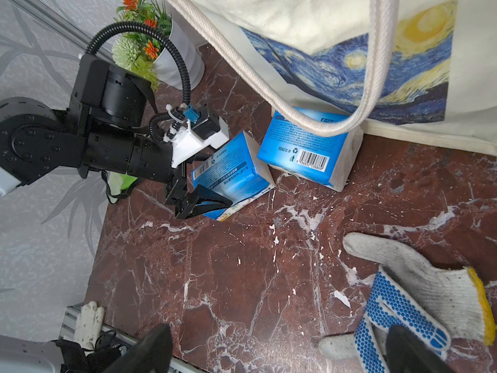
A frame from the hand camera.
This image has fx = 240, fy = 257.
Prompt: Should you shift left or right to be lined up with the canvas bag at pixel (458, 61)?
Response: The lateral correction needed for the canvas bag at pixel (458, 61) is to the right.

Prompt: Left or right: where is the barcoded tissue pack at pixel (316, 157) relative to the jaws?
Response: Relative to the gripper, the barcoded tissue pack at pixel (316, 157) is on the right.

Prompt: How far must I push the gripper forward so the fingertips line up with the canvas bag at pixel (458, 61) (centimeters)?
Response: Only counting the approach direction, the canvas bag at pixel (458, 61) is forward of the fingertip plane by 15.1 cm.

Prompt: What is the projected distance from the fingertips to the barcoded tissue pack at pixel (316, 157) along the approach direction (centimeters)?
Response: Measured along the approach axis, the fingertips are short of the barcoded tissue pack at pixel (316, 157) by 24.9 cm.

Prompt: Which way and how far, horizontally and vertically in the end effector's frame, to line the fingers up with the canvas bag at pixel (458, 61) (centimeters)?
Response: Aligning the claw with the canvas bag at pixel (458, 61) in the gripper's own frame takes 14.2 cm to the right and 9.5 cm up.

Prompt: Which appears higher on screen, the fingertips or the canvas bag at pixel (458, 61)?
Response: In the picture, the canvas bag at pixel (458, 61) appears higher than the fingertips.

